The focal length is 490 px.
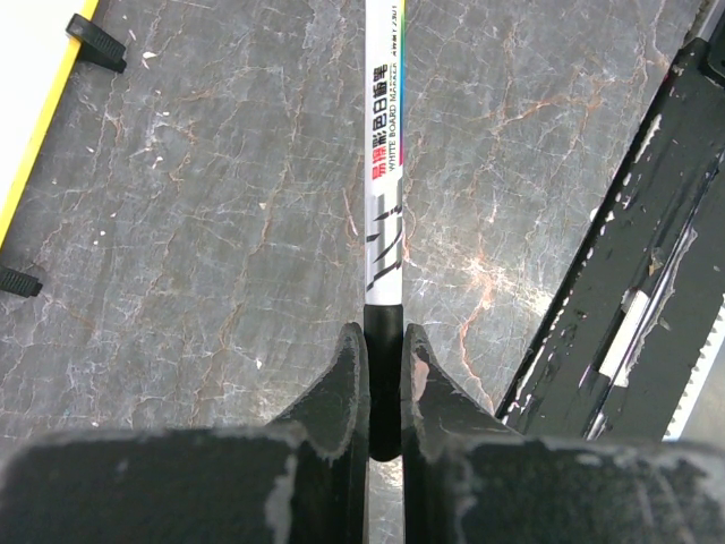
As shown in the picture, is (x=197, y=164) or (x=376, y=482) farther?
(x=197, y=164)

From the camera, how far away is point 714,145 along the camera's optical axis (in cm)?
36.9

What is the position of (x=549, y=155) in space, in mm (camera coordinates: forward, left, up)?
(359, -141, 87)

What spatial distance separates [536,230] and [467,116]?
0.323 feet

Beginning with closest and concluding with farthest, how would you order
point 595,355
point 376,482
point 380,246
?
point 376,482 < point 380,246 < point 595,355

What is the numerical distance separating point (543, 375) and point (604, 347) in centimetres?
5.2

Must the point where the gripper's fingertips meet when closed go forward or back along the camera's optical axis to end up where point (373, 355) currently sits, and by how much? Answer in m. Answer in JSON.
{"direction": "back", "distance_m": 0.029}

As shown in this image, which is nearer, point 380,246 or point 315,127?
point 380,246

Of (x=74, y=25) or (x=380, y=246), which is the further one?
(x=74, y=25)

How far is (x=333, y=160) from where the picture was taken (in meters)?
0.345

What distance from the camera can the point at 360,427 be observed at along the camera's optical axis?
0.251ft

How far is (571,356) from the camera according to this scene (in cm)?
34.7

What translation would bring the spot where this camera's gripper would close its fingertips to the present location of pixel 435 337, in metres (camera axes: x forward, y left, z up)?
(0.191, -0.043, -0.026)

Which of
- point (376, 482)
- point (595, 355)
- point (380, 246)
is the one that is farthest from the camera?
point (595, 355)

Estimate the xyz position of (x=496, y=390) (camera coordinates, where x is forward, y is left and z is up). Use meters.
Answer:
(0.341, -0.095, -0.084)

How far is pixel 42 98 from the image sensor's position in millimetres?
306

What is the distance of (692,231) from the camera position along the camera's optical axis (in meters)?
0.359

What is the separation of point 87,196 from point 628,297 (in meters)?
0.385

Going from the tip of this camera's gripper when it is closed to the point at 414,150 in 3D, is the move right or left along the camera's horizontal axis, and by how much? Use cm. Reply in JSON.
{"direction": "right", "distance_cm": 2.9}

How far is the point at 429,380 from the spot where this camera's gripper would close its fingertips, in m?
0.050

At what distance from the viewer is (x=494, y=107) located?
14.10 inches

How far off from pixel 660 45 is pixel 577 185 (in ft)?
0.459

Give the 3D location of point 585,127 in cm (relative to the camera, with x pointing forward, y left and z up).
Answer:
(36.3, -17.0, 11.0)

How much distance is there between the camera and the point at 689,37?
1.258 feet

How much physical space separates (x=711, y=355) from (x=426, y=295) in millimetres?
226

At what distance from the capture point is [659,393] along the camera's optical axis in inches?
13.63

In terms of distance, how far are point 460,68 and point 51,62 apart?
266 millimetres
